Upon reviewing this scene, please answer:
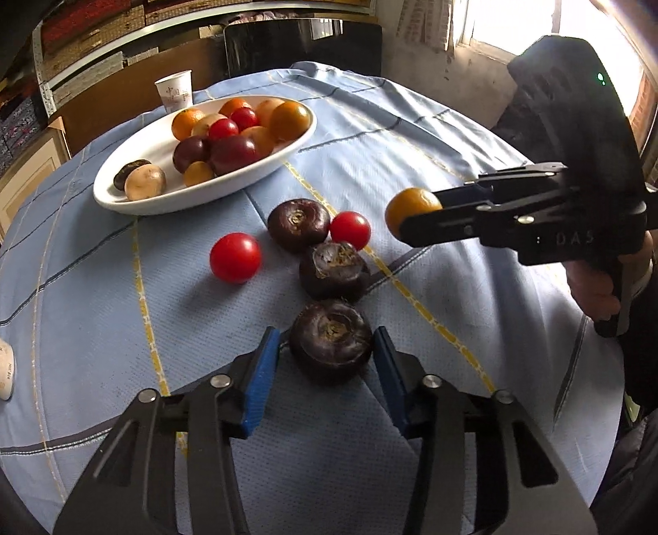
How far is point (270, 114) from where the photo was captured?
0.20m

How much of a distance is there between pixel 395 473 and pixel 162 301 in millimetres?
172

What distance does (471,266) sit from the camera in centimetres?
16.7

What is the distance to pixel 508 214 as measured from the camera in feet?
0.29

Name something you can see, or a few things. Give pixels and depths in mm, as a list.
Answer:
- white oval bowl [135,202]: 143 mm
- white paper cup [174,91]: 305 mm

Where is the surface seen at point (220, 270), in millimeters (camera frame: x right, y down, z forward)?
(-61, 0, 137)

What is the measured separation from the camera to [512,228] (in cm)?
8.5

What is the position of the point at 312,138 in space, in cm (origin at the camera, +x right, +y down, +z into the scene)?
(-1.5, -15.8, 27.1)

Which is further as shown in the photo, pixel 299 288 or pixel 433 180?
pixel 433 180

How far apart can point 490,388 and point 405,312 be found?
0.07m

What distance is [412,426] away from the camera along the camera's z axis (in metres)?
0.06

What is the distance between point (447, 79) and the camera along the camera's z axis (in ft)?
3.34

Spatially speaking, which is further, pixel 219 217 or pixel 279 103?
pixel 279 103

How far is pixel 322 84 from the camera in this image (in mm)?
403

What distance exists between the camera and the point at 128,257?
0.16 meters

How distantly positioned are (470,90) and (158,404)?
5.329ft

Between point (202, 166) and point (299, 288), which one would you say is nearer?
point (299, 288)

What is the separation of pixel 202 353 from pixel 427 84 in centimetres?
169.8
